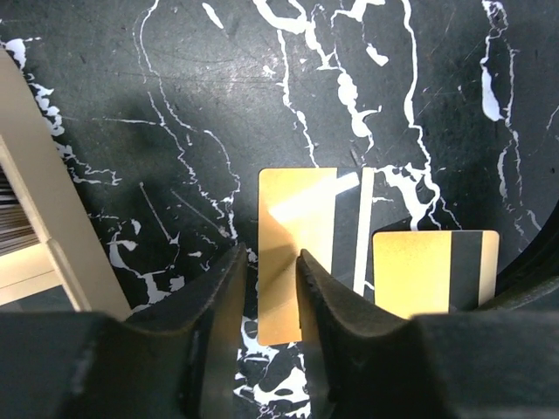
If a caption for this image read 'the plain gold-orange plastic card @ (297, 201) is on the left, the striped gold card @ (419, 271) is on the right', would the caption contain an error?
Answer: No.
Would the plain gold-orange plastic card @ (297, 201) have to move leftward in the image to sit directly above or below the striped gold card @ (419, 271)?
Answer: No.
